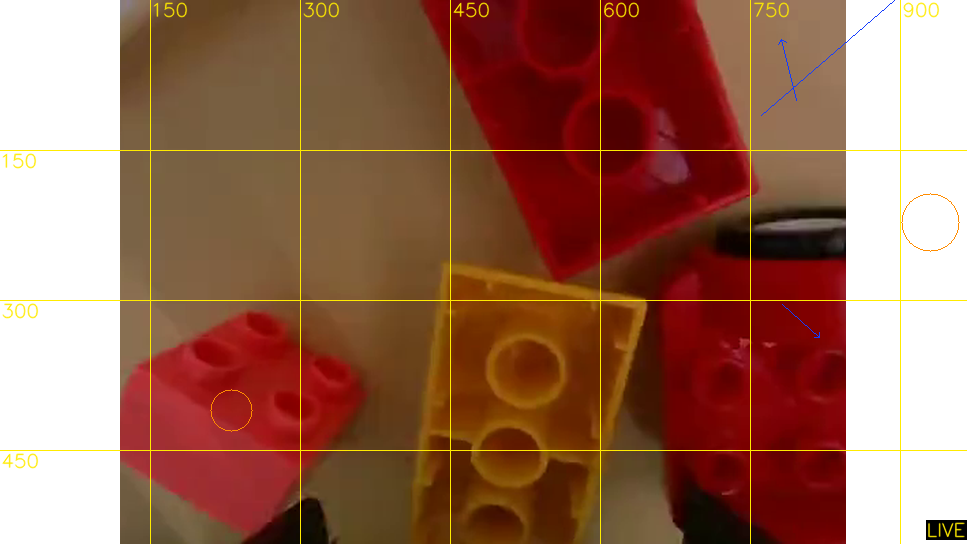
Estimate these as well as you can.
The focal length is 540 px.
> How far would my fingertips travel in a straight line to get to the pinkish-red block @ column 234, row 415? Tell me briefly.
Close to 5.0 cm.
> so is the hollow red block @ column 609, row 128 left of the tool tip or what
no
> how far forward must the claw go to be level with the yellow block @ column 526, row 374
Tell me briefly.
I'd say 0.9 cm.
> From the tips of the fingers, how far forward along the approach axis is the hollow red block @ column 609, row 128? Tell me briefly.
About 1.0 cm along the axis.
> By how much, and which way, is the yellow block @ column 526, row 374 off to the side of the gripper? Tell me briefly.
It comes to 0.3 cm right.
